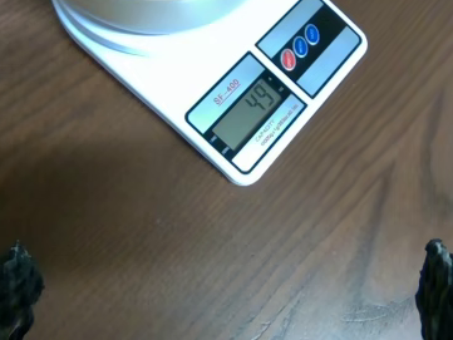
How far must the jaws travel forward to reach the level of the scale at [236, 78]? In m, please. 0.190 m
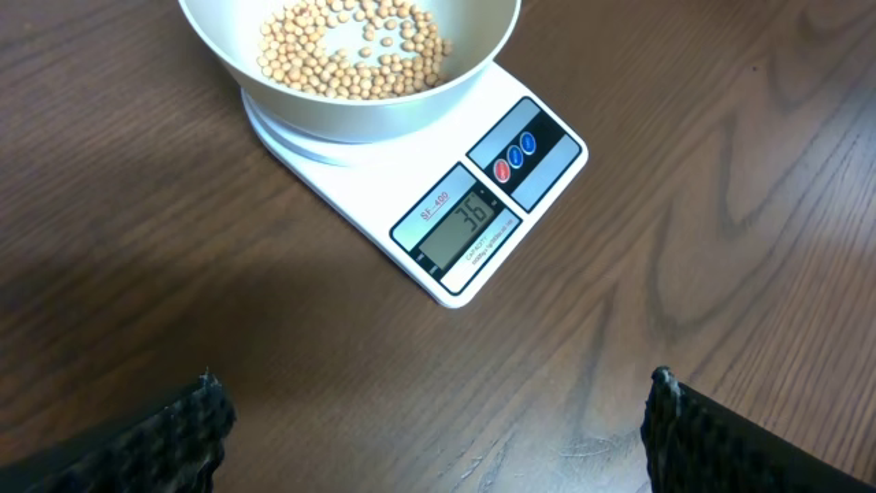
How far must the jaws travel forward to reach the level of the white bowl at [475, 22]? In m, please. 0.217 m
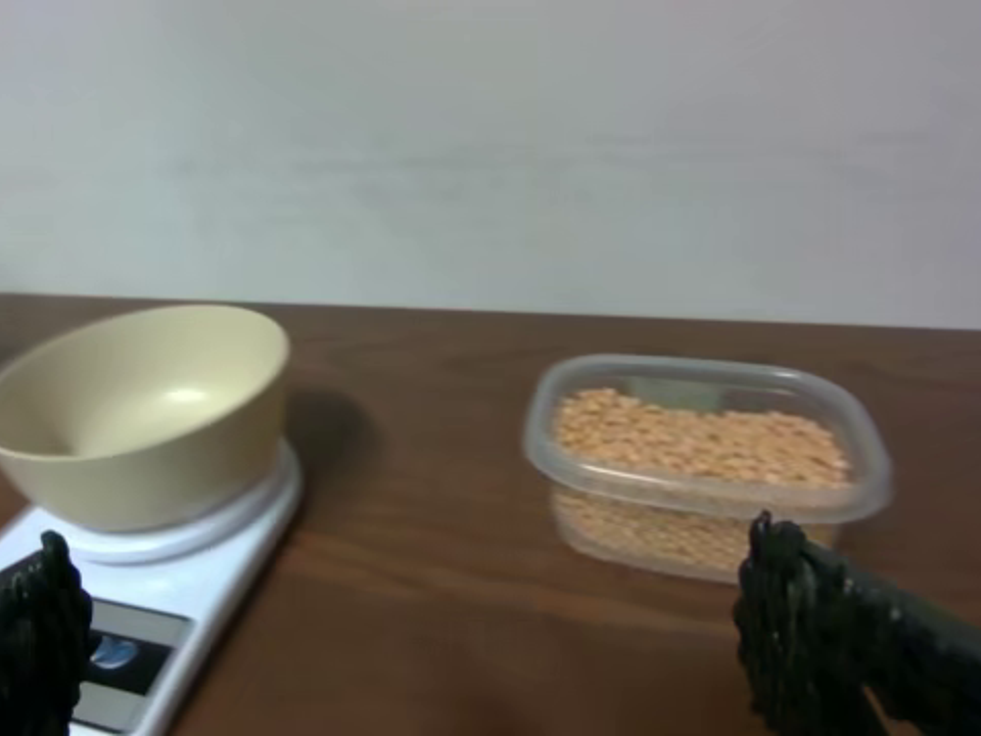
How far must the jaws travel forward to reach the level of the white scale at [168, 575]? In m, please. 0.188 m
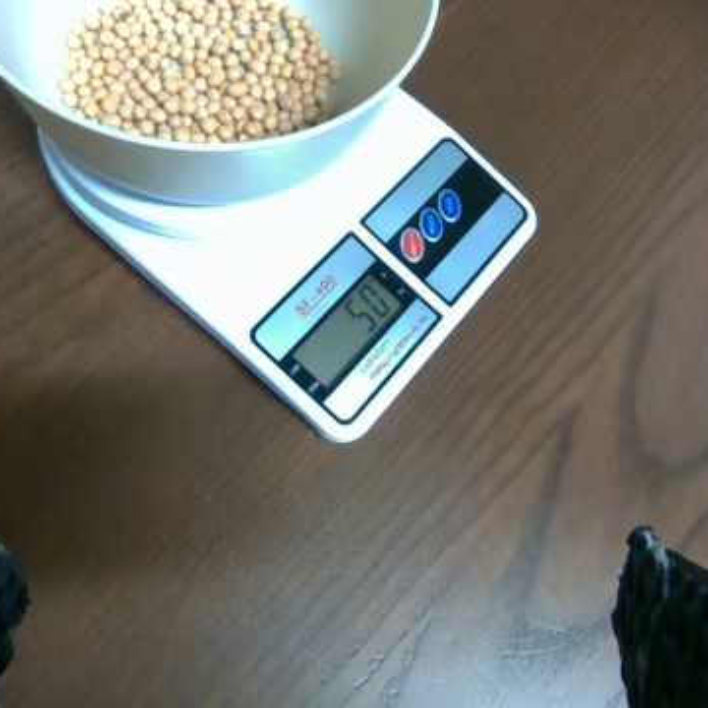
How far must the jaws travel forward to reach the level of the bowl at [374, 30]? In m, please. 0.217 m
